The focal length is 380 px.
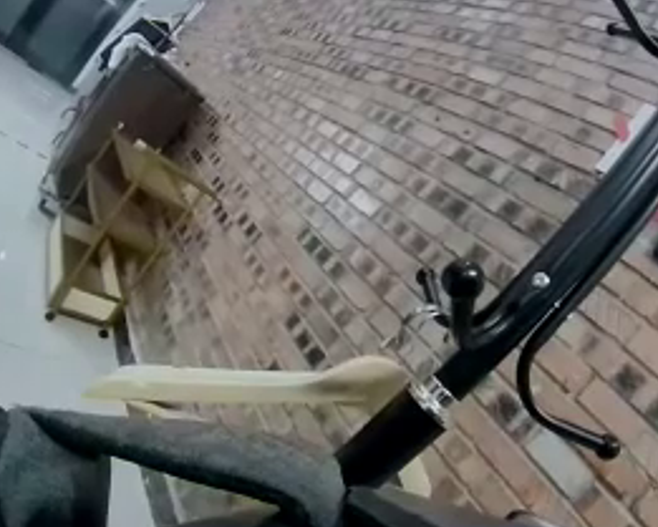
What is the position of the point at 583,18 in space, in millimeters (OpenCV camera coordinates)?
(631, -632, 786)

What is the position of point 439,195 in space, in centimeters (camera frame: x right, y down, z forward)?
(24.2, -15.2, 82.1)

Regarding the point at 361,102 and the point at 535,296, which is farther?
the point at 361,102

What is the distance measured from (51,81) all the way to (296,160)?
438.9cm

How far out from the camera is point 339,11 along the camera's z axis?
4.972 feet

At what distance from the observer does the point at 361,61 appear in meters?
1.234

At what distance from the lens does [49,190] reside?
1582 millimetres

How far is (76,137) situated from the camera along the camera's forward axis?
1.538 metres

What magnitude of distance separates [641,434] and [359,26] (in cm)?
151.7

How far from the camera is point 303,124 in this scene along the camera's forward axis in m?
1.257

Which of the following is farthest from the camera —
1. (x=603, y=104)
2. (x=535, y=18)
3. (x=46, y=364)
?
(x=46, y=364)

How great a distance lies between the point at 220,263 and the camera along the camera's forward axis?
1194 millimetres

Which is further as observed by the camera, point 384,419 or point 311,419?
point 311,419

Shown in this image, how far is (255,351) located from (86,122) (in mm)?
1368

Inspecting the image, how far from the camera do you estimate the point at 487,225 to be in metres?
0.723

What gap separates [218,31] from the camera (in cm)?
247.4

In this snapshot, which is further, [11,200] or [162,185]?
[11,200]

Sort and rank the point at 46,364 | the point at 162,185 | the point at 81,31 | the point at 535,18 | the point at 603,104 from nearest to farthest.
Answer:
the point at 603,104 < the point at 535,18 < the point at 46,364 < the point at 162,185 < the point at 81,31

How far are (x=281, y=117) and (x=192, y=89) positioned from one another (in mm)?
680

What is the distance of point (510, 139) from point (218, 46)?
2191mm

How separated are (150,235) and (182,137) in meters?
0.685

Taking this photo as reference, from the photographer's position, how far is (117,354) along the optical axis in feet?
4.434

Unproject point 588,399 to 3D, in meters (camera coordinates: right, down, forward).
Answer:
(0.396, 0.198, 0.488)
